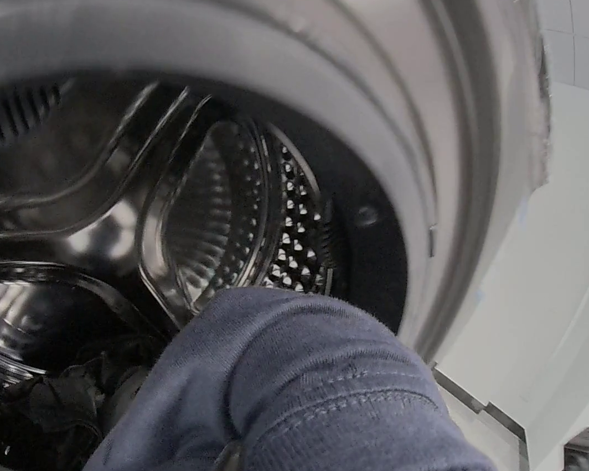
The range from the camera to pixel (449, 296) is 20.3 centimetres.
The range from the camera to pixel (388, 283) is 15.7 centimetres.
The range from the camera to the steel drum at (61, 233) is 25.2 centimetres.
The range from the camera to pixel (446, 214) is 15.0 centimetres.
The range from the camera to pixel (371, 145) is 8.9 centimetres.
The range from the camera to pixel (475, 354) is 201.7 centimetres.
